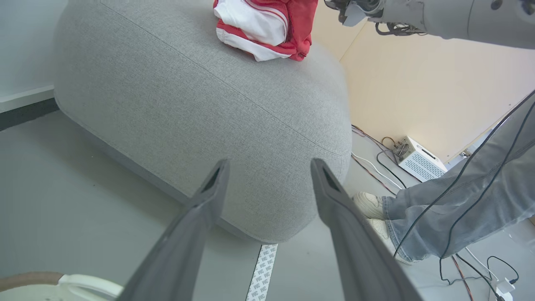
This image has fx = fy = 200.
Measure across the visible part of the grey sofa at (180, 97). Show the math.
True span ≈ 53.7 cm
Edges: (54, 44), (348, 169)
Apparent span = √((348 − 54)² + (169 − 44)²) = 319 px
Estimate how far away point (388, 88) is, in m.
1.204
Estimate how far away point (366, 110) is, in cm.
130.6
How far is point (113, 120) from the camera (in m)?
0.338
